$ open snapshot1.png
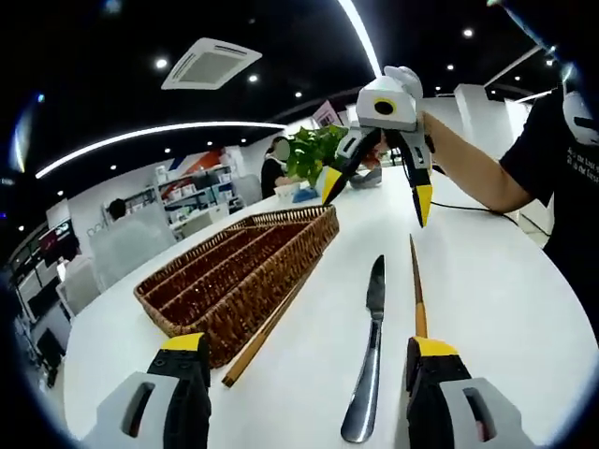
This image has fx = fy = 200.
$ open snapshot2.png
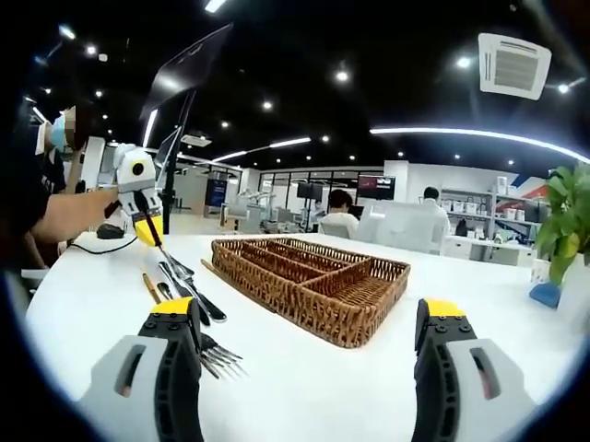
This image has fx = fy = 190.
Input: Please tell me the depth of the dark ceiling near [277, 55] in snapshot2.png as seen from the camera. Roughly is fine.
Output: Roughly 1766 mm.
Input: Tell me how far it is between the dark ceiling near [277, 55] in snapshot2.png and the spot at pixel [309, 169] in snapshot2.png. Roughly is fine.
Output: Roughly 3347 mm.
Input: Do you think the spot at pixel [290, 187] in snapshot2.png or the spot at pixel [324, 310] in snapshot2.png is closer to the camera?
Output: The spot at pixel [324, 310] in snapshot2.png.
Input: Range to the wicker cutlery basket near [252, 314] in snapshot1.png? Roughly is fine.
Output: Roughly 177 mm.
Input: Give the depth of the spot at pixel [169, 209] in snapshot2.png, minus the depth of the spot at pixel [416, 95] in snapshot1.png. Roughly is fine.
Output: 553 mm.
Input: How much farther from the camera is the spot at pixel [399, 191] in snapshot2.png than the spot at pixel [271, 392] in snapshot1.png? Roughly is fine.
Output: 3915 mm.
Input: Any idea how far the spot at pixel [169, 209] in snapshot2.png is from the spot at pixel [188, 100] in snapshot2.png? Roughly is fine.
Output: Roughly 514 mm.
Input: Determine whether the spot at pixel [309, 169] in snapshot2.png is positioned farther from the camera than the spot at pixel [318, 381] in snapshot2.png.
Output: Yes.
